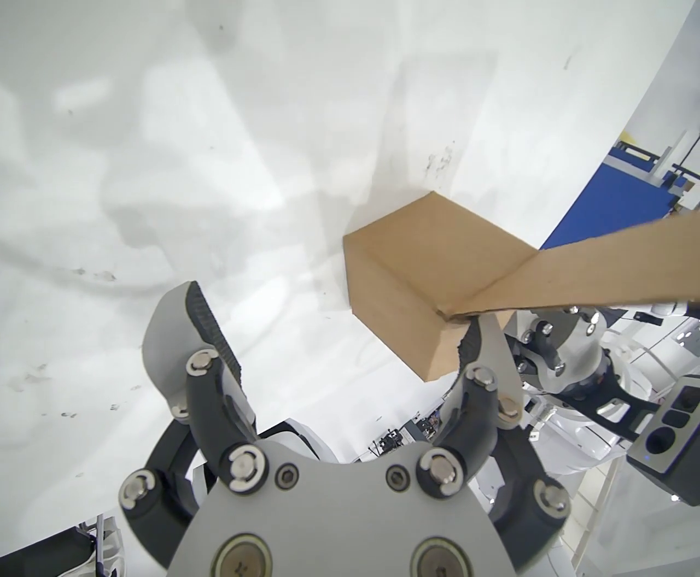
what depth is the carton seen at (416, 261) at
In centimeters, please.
13.9

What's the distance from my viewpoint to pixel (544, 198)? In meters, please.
0.315

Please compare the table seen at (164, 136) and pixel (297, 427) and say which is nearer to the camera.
table seen at (164, 136)

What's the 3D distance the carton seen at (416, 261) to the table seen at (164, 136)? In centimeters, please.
11.8

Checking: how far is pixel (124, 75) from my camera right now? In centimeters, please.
6.7

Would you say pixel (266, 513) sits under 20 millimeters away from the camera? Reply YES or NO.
NO

